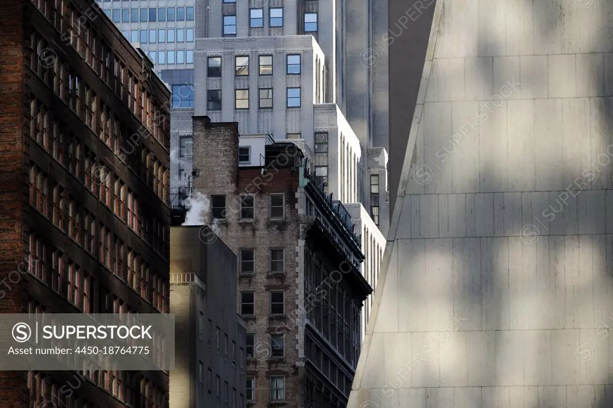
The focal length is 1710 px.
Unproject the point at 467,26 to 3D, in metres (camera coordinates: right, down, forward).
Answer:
(6.30, -6.94, 67.06)

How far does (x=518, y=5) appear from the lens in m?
67.2

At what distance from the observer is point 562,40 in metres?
66.9

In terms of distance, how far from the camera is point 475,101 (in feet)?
218

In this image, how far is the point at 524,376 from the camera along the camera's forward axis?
6425 centimetres

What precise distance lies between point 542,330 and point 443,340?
374cm

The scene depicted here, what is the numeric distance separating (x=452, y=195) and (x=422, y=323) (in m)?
5.19

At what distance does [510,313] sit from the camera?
64875 mm

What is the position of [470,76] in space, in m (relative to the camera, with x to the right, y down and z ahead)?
(6.38, -4.95, 66.75)

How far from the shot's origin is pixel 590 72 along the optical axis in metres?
66.5

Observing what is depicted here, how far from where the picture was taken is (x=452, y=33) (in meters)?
67.0

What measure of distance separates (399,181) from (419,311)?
5.45 meters

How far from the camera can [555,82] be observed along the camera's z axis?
6656 centimetres

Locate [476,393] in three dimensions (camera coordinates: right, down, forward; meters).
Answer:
(6.39, 7.12, 64.25)

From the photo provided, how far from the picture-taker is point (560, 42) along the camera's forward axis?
219 ft

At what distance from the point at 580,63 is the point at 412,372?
13.7 metres

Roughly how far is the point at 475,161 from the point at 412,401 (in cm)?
964

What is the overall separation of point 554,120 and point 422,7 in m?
7.08
